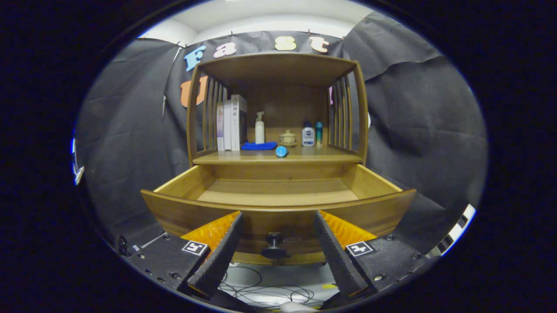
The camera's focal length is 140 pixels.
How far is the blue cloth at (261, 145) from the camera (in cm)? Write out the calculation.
True span: about 15.1 cm
Edges: (242, 145), (276, 145)
Span in pixels = 276 - 242 = 34 px
Depth = focal length * true span / span in pixels = 140 * 15.1 / 34 = 62.2 cm
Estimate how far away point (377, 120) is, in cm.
80.2
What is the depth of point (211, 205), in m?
0.154
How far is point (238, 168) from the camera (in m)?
0.490
